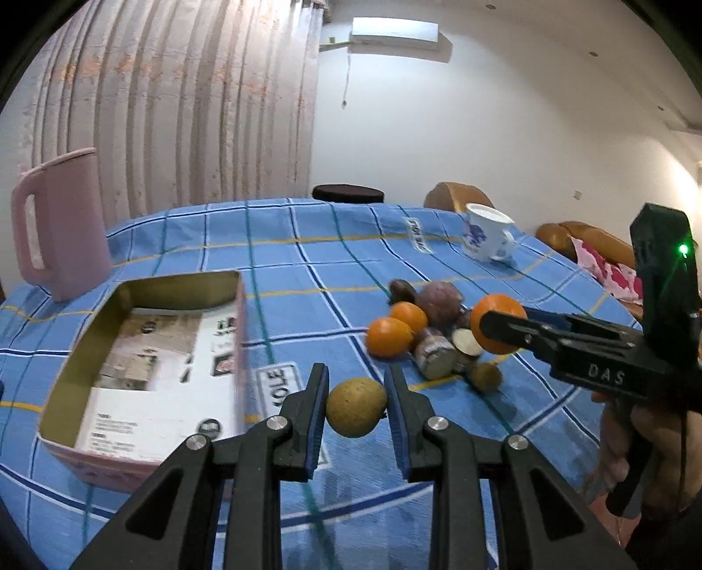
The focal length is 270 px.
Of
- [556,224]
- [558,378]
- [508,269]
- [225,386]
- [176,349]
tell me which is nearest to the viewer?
[558,378]

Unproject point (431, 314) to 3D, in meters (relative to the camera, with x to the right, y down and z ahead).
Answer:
(0.076, 0.012, 0.259)

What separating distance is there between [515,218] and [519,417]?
2.781 meters

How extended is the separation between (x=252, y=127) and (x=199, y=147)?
0.518 meters

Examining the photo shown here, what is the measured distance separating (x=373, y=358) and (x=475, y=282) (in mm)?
246

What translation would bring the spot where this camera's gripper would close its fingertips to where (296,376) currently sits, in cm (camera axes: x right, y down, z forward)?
(-4.4, 2.4, 7.3)

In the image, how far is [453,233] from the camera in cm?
54.4

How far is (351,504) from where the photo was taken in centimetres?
12.1

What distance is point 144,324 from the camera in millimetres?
221

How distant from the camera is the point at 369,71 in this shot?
6.171ft

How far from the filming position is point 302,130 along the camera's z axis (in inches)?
81.32

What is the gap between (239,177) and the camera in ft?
4.864

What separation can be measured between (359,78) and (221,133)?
64.98 inches

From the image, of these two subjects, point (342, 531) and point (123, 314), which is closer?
point (342, 531)

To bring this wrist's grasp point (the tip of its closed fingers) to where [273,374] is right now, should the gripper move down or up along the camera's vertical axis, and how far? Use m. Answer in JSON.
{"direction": "down", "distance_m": 0.022}

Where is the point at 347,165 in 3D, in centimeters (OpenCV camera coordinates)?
(-5.7, -136.0, 243.4)

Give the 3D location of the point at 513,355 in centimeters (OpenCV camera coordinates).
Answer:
(16.7, 5.6, 24.3)

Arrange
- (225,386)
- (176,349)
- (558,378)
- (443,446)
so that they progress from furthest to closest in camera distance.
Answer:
(176,349) > (225,386) > (558,378) > (443,446)

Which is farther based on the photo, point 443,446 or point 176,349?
point 176,349

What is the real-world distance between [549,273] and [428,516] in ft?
1.568

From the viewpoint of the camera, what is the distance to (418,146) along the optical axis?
7.272 ft

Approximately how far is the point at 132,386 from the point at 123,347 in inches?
2.36

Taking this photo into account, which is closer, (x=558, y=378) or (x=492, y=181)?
(x=558, y=378)

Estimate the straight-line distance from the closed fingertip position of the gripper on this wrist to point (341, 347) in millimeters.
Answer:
110

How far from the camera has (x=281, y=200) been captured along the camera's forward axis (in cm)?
46.5

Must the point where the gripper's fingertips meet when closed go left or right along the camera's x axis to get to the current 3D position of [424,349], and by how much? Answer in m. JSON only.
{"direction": "right", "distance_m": 0.057}

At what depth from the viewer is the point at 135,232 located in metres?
0.360
